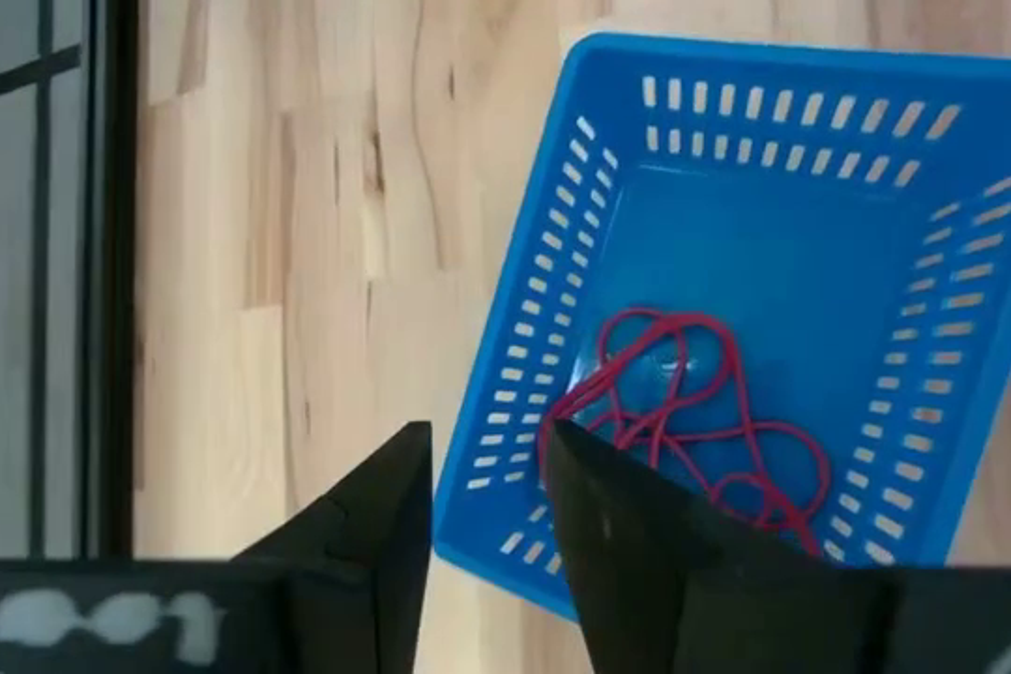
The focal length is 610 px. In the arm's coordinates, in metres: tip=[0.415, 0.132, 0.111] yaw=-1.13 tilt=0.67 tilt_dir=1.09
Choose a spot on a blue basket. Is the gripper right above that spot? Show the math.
Blue basket: at (777, 188)
Spot straight below the gripper: (610, 445)
Gap right in the image ≈ 0.058 m
Gap up in the image ≈ 0.081 m
Image right, in the arm's axes = (cos(yaw), sin(yaw)) = (cos(-1.13), sin(-1.13)) = (0.427, -0.904)
Image up, in the arm's axes = (-sin(yaw), cos(yaw)) = (0.904, 0.427)
Move = gap right × image right + gap up × image up = 0.058 × (0.427, -0.904) + 0.081 × (0.904, 0.427) = (0.098, -0.018) m
Target = tip + move = (0.415, 0.132) + (0.098, -0.018) = (0.513, 0.114) m
Distance to move = √(0.098² + (-0.018)²) = 0.100 m
Lined up (within 0.02 m)? 0.100 ≥ 0.02, so no
